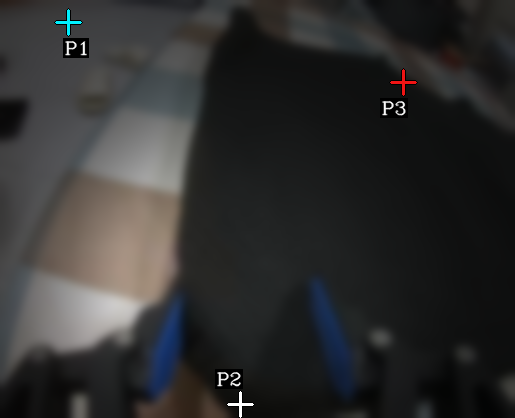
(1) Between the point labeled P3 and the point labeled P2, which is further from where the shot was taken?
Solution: point labeled P3
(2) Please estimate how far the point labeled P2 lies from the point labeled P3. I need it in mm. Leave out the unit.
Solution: 364
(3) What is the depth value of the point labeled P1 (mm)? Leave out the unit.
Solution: 1337
